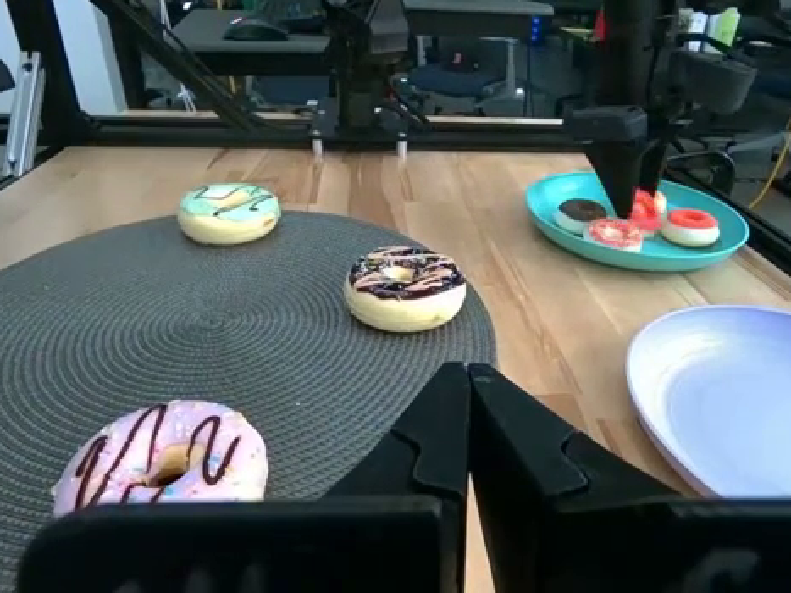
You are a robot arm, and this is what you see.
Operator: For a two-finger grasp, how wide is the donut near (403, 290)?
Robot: 8.2 cm
